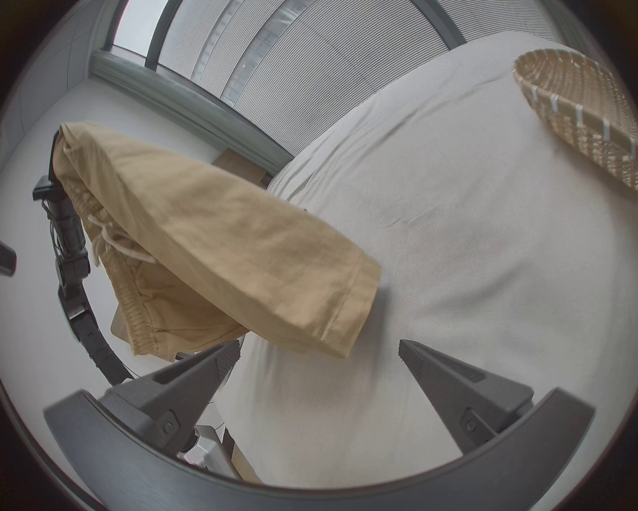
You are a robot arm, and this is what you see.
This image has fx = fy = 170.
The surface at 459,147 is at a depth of 18 cm.
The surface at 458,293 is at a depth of 13 cm.
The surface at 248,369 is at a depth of 32 cm.
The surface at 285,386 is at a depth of 23 cm.
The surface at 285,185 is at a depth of 85 cm.
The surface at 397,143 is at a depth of 31 cm.
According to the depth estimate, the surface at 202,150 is 109 cm from the camera.
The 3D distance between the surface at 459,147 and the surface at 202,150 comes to 161 cm.
